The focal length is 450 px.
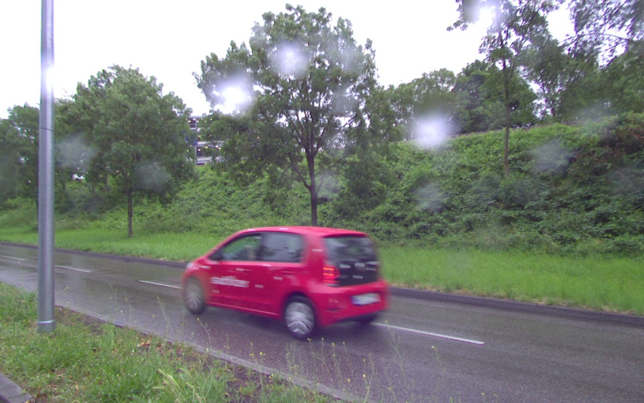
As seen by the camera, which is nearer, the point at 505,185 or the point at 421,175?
the point at 505,185

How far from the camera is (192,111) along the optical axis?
89.0ft

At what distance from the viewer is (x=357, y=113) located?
47.1ft

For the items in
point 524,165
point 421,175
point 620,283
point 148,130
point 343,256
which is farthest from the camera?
point 148,130

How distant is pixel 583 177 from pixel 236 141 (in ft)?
43.7

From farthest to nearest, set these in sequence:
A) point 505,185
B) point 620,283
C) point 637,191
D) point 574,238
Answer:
1. point 505,185
2. point 637,191
3. point 574,238
4. point 620,283

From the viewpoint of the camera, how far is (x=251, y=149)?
48.9ft

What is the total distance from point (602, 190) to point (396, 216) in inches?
316

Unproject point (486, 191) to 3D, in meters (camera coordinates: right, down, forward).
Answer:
(7.18, -0.44, 20.01)

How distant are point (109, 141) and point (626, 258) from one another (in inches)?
911

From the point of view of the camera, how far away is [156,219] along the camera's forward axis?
32.5 metres

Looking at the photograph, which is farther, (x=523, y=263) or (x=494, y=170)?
(x=494, y=170)

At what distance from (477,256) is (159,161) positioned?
1810cm

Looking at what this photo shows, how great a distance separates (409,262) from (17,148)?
36.7 m

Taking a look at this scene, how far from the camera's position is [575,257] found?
13.5 m

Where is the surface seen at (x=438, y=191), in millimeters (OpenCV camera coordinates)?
(5576, -441, 21938)

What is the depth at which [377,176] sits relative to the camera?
14.8 m

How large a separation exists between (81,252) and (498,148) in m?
20.7

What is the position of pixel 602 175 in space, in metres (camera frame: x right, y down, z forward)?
(10.71, -0.98, 17.62)

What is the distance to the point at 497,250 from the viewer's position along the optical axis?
15335mm

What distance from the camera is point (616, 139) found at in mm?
19023

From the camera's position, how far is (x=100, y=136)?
24.9 meters

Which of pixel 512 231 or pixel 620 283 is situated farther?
pixel 512 231
